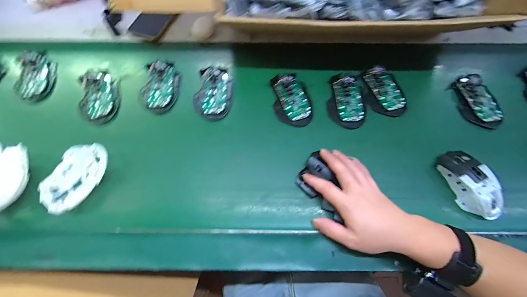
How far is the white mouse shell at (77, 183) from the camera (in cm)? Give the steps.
Opposite edges: (102, 145), (45, 208)
True span ~ 13.8 cm
Span in pixels = sqrt((102 - 45)**2 + (208 - 145)**2) = 85 px
Focal length ~ 240 px
Distance from the camera = focal length * true span / span in pixels = 240 * 13.8 / 85 = 39.0 cm
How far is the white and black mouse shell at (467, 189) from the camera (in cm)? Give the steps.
Opposite edges: (454, 150), (493, 220)
True span ~ 13.1 cm
Span in pixels = sqrt((493 - 454)**2 + (220 - 150)**2) = 80 px
Distance from the camera = focal length * true span / span in pixels = 240 * 13.1 / 80 = 39.3 cm
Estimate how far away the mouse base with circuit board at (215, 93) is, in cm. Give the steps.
Opposite edges: (213, 65), (213, 121)
True span ~ 10.9 cm
Span in pixels = 121 - 65 = 56 px
Distance from the camera = focal length * true span / span in pixels = 240 * 10.9 / 56 = 46.7 cm
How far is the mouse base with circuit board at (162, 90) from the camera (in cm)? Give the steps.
Opposite edges: (160, 59), (160, 114)
True span ~ 10.6 cm
Span in pixels = 114 - 59 = 55 px
Distance from the camera = focal length * true span / span in pixels = 240 * 10.6 / 55 = 46.3 cm
